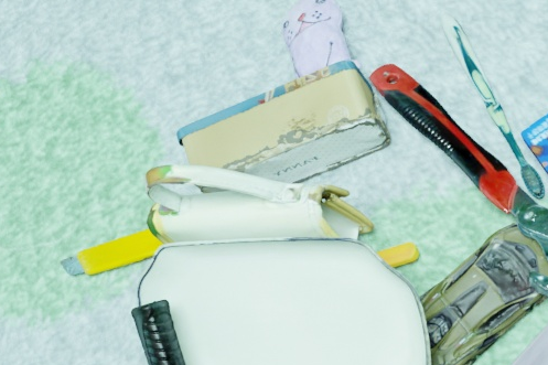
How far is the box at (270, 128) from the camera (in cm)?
87.9
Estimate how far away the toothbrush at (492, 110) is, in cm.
86.2
